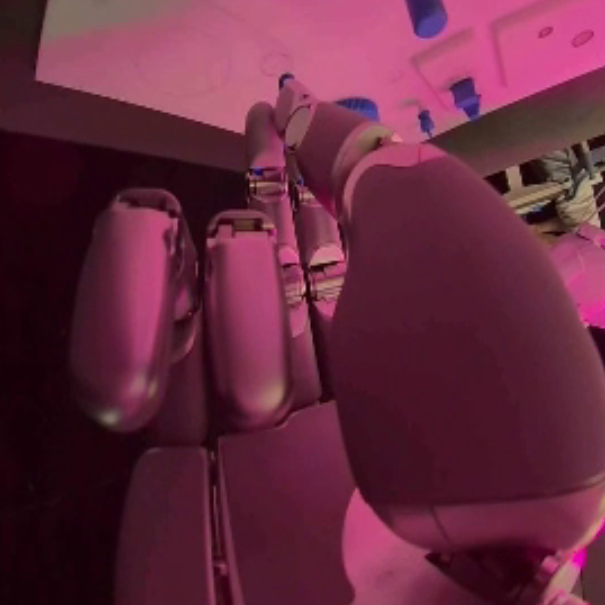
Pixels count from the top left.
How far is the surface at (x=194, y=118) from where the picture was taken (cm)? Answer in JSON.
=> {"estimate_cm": 21.6}
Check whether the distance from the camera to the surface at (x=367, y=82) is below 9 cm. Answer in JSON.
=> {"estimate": false}
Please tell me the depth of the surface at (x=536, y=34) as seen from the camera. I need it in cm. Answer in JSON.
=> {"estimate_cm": 14.1}
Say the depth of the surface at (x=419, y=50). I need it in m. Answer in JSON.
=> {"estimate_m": 0.174}
